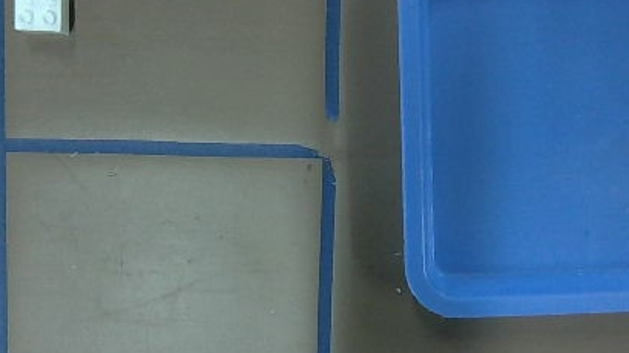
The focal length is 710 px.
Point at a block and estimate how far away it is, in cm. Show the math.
Position in the image: (45, 8)
Edges: (14, 9), (68, 9)
Size in the image = 68 - 14 = 54 px
True size ≈ 3.6 cm
Depth = focal length * true size / size in the image = 710 * 3.6 / 54 = 47.3 cm
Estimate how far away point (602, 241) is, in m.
0.53
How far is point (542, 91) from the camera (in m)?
0.52
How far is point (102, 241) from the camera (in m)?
0.53
